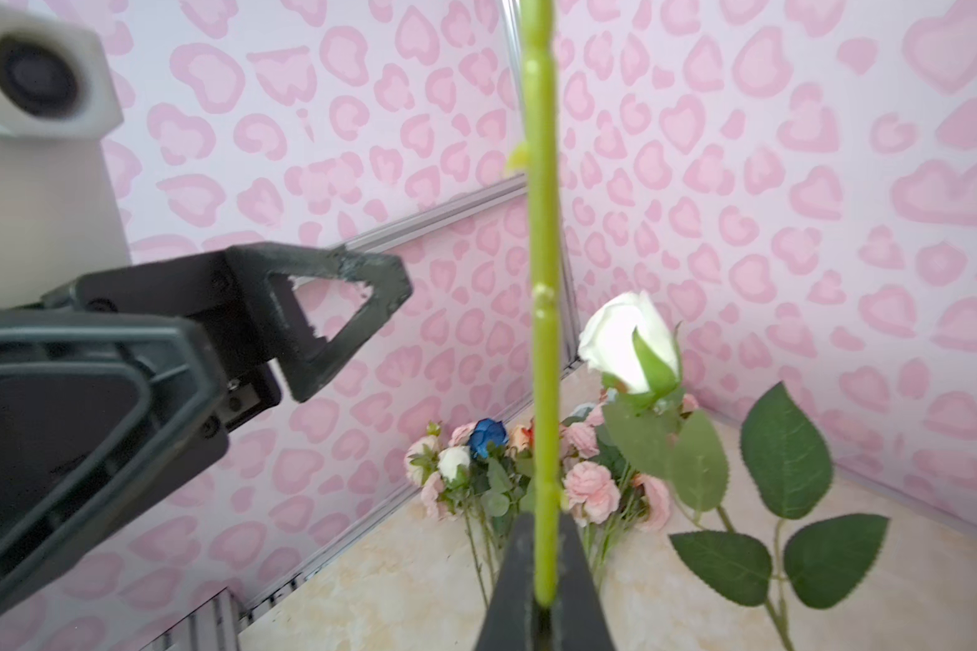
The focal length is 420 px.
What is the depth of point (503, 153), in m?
0.79
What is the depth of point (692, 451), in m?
0.21
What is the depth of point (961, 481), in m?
0.51
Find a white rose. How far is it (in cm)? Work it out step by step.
Location: (626, 337)
Edge pixels: (594, 370), (667, 326)
Size in the image = √((667 - 594)² + (370 - 326)²) = 85 px
Actual size ≈ 4.6 cm
Distance = focal length · actual size / size in the image = 420 · 4.6 / 85 = 22.7 cm
